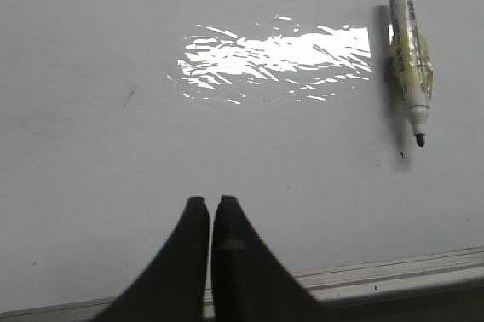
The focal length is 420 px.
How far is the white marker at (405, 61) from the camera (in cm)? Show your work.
True span ≈ 2.5 cm
Edge pixels: (392, 64), (428, 56)
Apparent span = √((428 - 392)² + (64 - 56)²) = 37 px
Distance = focal length × true span / apparent span = 420 × 2.5 / 37 = 28.4 cm
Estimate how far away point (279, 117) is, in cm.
29.2
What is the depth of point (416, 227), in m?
0.267
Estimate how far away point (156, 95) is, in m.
0.294
